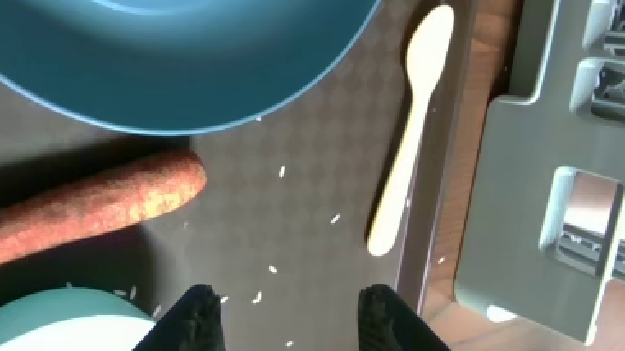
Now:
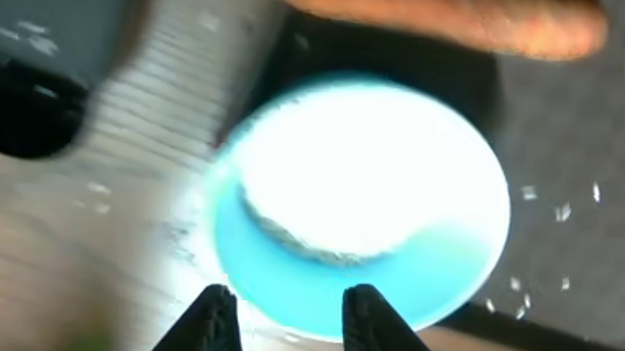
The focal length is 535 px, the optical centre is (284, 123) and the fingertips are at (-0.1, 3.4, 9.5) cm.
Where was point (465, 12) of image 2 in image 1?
[74, 218]
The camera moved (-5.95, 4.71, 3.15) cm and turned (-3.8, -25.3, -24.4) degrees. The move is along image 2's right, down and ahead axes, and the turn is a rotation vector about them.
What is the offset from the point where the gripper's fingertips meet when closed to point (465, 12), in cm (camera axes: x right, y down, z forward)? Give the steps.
Same point in image 1: (74, 218)
Lens distortion: small
Without the rotation = (74, 218) rotated by (3.8, 25.3, 24.4) degrees = (303, 137)
Shift in x = 303 - 465 = -162 px
Pixels from centre = 303 - 284 = 19 px
Depth = (focal length * move right - pixels from centre * move ahead) / shift = (535 * (-5.95) - 19 * 3.15) / (-162) = (-3183.25 - 59.85) / (-162) = -3243.1 / (-162) = 20.0 cm
Right of the camera = (x - centre x) * depth / focal length = (465 - 284) * 20.0 / 535 = 6.8 cm
Down from the camera = (y - centre y) * depth / focal length = (12 - 123) * 20.0 / 535 = -4.1 cm
Offset = (right, down, depth) - fingertips = (6.8, -4.1, 20.0) - (-0.1, 3.4, 9.5) = (6.9, -7.5, 10.5) cm
Between the fingers? no
